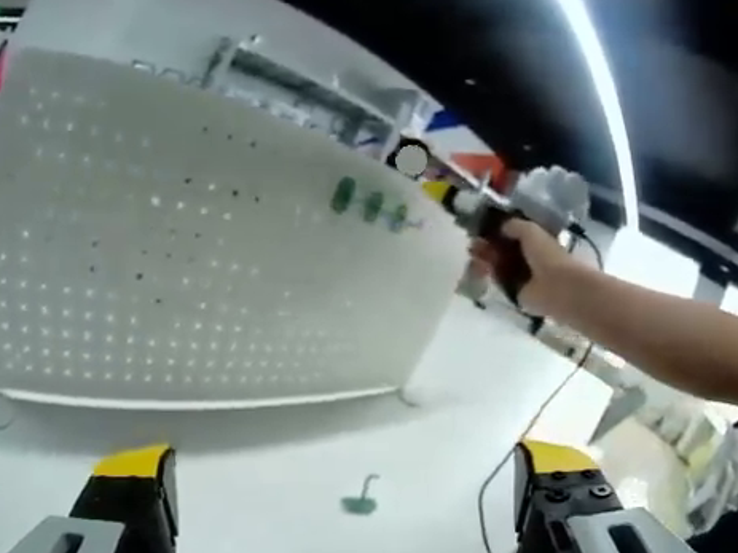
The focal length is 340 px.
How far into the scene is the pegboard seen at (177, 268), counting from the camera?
About 30.4 centimetres from the camera.
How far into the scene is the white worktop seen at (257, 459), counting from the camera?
About 34.8 centimetres from the camera.
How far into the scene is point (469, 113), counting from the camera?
About 370.8 centimetres from the camera.
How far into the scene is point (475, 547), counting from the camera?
About 31.3 centimetres from the camera.
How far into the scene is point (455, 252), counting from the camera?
About 58.9 centimetres from the camera.
